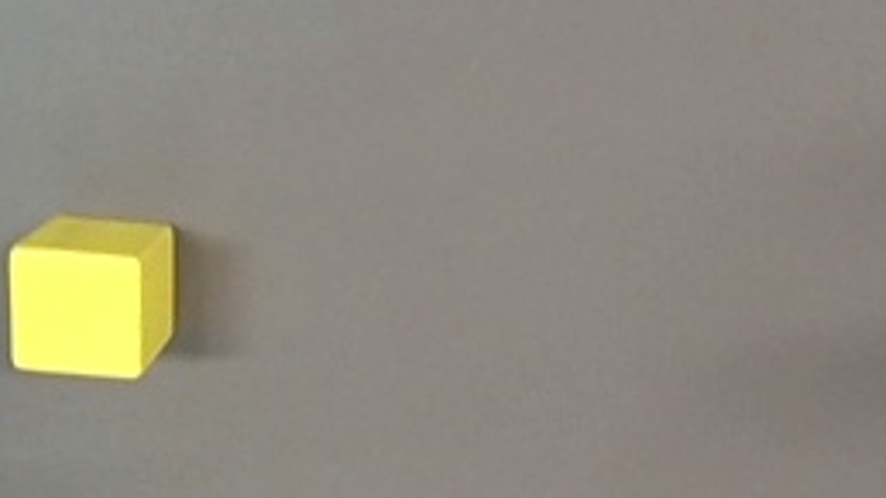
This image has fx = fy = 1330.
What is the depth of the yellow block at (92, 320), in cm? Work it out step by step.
True size ≈ 6.1 cm
Edges: (92, 221), (92, 376)
Size in the image = 376 - 221 = 155 px
Depth = focal length * true size / size in the image = 1330 * 6.1 / 155 = 52.3 cm
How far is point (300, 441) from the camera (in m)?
0.573
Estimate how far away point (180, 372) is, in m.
0.563
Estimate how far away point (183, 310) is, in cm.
55.5
